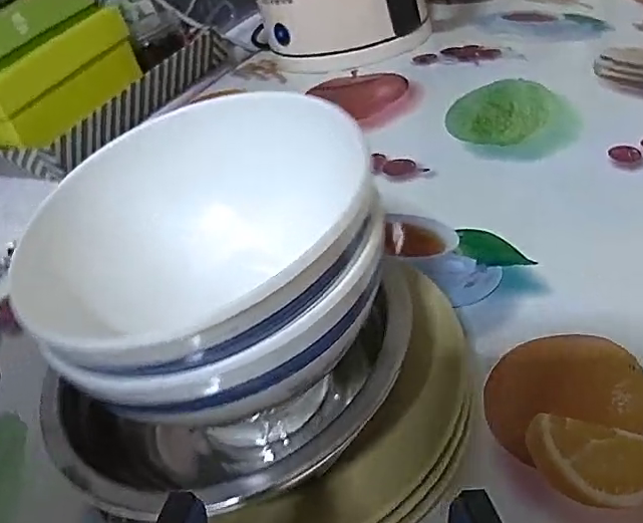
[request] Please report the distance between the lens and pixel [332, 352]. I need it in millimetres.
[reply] 160 millimetres.
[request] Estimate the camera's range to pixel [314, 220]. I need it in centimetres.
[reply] 18.2 centimetres.
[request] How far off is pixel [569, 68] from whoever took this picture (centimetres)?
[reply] 41.3 centimetres.
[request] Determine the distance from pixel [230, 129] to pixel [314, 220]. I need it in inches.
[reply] 2.0 inches.
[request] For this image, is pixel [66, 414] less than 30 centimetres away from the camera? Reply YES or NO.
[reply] YES.
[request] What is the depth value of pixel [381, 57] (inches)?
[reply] 19.2 inches.
